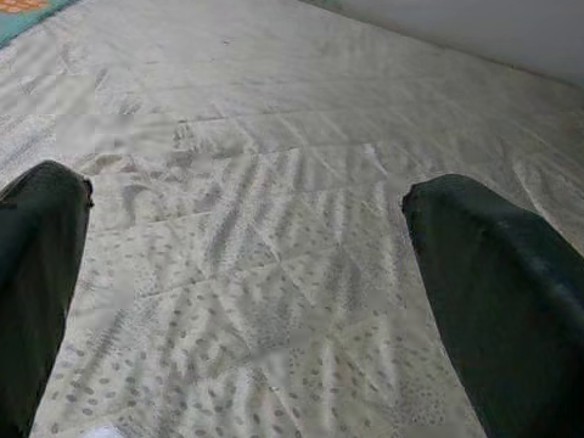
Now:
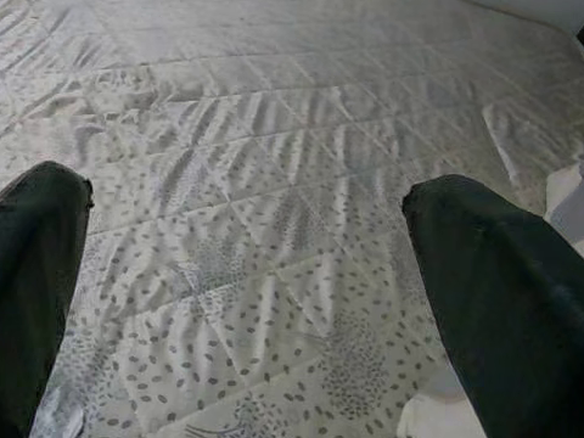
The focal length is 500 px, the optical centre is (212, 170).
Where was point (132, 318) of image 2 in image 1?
[194, 386]
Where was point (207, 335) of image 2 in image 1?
[272, 404]
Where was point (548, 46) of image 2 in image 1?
[567, 102]
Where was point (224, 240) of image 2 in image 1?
[279, 301]
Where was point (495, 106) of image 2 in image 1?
[526, 161]
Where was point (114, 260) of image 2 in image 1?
[172, 324]
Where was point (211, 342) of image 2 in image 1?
[276, 412]
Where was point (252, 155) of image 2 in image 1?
[297, 212]
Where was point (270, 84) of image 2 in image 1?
[306, 141]
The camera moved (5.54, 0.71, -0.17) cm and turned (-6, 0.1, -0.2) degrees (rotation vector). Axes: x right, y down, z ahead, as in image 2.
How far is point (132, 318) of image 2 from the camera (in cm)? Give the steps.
In image 1: (194, 386)
Lens distortion: small
With the camera's turn undone = (194, 386) rotated by (6, -0.1, 0.2) degrees = (193, 326)
Shift in x = 193 - 132 = 61 px
Pixels from centre = 193 - 212 = -19 px
Depth = (focal length * move right - pixels from centre * move ahead) / shift = (500 * 5.54 - (-19) * (-0.17)) / 61 = (2770 - 3.23) / 61 = 2766.77 / 61 = 45.4 cm
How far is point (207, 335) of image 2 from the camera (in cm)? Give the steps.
In image 1: (272, 404)
Lens distortion: small
With the camera's turn undone = (272, 404) rotated by (6, -0.1, 0.2) degrees = (268, 343)
Shift in x = 268 - 207 = 61 px
Pixels from centre = 268 - 212 = 56 px
Depth = (focal length * move right - pixels from centre * move ahead) / shift = (500 * 5.54 - 56 * (-0.17)) / 61 = (2770 - (-9.52)) / 61 = 2779.52 / 61 = 45.6 cm
